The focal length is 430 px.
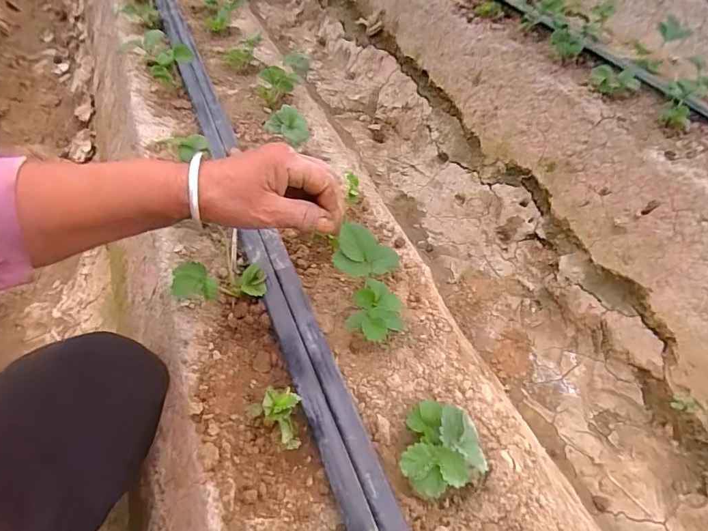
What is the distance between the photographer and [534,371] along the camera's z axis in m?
0.78

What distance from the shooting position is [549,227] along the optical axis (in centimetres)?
87.4

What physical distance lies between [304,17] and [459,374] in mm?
1606

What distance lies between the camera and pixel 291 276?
1.665 feet

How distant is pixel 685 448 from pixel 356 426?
625mm

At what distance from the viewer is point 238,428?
408 millimetres

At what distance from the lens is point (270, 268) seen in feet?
1.68

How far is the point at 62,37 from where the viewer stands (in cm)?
146.5

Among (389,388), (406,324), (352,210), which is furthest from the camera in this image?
(352,210)

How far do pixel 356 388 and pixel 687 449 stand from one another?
615mm

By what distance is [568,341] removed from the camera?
81.9cm

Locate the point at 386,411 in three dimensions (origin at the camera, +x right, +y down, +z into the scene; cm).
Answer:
(3.3, 14.4, 42.1)

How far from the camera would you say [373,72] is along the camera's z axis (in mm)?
1267

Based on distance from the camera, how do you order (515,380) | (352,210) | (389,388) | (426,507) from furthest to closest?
1. (515,380)
2. (352,210)
3. (389,388)
4. (426,507)

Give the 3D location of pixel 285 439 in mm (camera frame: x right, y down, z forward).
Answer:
(-61, 158, 390)

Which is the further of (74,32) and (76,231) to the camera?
(74,32)

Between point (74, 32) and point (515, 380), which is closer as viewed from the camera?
point (515, 380)

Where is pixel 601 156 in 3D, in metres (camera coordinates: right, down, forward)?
(0.475, -0.208, 0.793)

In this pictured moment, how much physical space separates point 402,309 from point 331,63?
118.1cm

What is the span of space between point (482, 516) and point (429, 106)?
3.346ft

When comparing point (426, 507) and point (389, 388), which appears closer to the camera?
point (426, 507)

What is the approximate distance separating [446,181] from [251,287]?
0.70 metres

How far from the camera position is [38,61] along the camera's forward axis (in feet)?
4.53
